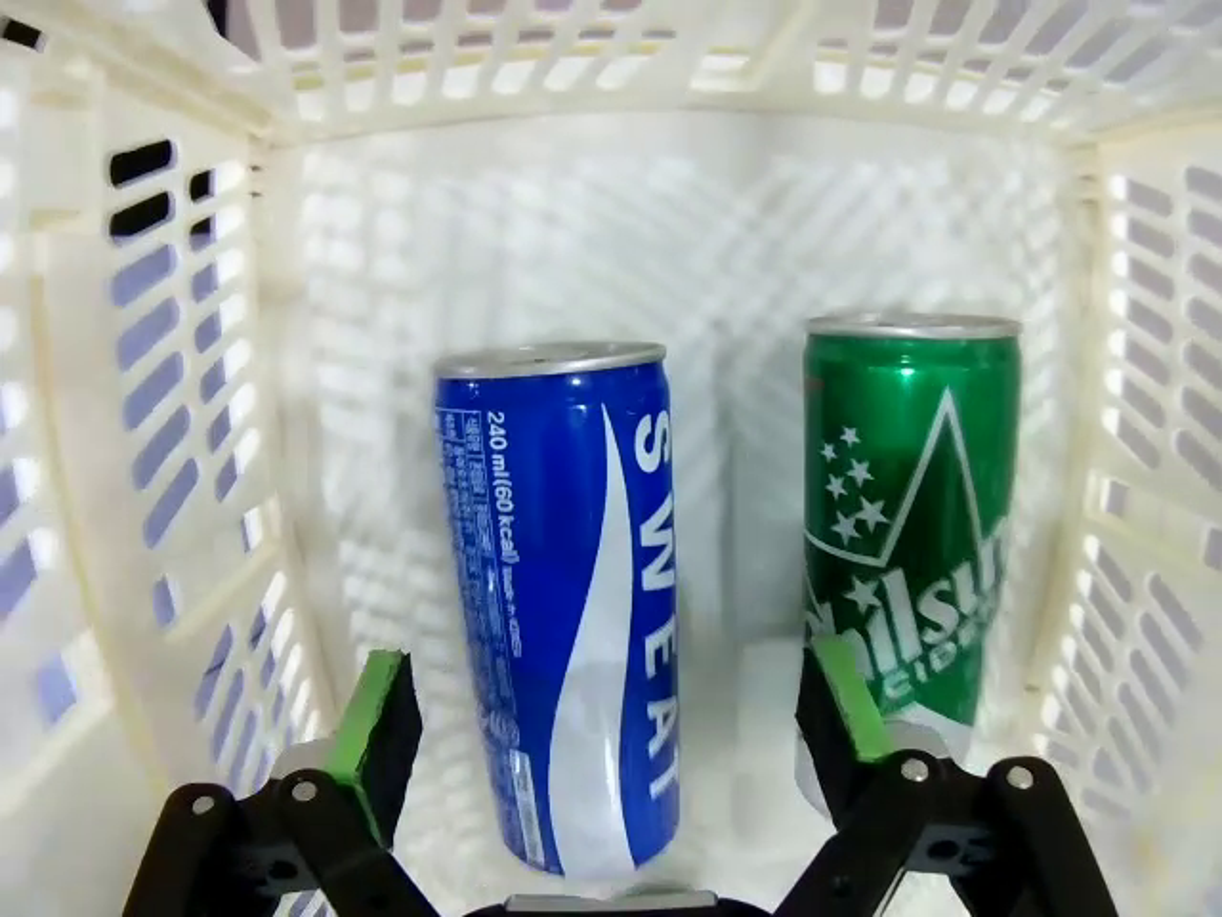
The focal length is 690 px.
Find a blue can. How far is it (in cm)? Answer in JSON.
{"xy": [564, 612], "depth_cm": 14.0}
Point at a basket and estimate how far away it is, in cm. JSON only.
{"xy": [191, 383], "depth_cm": 13.0}
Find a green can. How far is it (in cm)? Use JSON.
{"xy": [907, 516], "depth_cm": 13.7}
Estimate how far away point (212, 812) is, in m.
0.082
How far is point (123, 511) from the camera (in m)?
0.104
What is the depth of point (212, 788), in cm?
8.8
